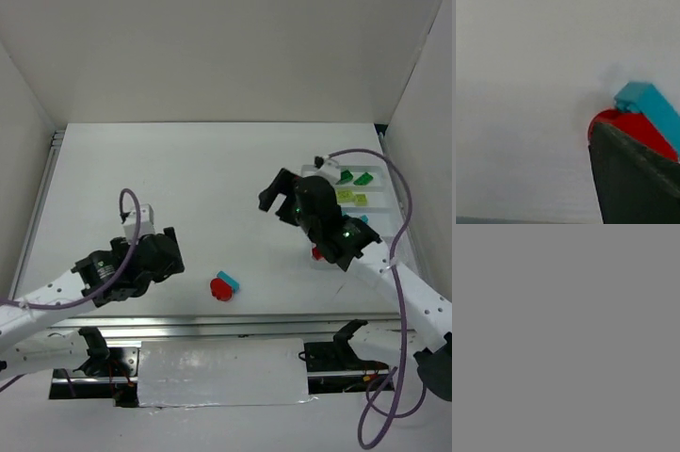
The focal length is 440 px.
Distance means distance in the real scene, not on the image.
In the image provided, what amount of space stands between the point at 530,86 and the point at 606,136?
188mm

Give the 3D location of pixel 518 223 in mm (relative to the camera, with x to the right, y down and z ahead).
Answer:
(-37, 82, 326)

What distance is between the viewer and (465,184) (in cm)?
30.7

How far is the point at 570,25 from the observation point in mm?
323

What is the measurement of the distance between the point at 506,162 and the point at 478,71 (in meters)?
0.069

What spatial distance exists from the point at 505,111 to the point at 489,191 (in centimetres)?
5.9

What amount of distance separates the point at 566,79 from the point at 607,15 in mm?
58

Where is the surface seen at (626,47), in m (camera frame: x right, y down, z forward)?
(0.043, -0.049, 0.340)

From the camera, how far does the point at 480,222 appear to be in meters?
0.315

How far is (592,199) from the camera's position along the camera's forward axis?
343 millimetres

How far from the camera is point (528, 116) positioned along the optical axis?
0.318 meters

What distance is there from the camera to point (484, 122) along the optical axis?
307mm

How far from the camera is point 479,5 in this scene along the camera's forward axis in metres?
0.298

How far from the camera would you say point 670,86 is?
35.6 cm

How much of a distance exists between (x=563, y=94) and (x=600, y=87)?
0.099 ft

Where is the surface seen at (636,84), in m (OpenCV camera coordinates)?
(0.048, -0.020, 0.333)

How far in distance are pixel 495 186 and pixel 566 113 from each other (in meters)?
0.074

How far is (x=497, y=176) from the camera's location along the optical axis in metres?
0.314
